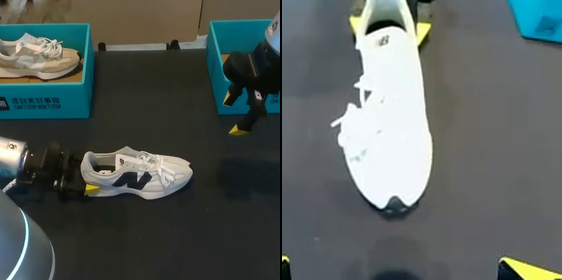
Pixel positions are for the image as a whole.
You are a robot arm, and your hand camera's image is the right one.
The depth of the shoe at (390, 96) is 31 cm.
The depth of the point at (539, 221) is 35 cm.
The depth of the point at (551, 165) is 38 cm.
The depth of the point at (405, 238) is 33 cm.
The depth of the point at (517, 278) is 9 cm.
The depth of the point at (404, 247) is 33 cm.
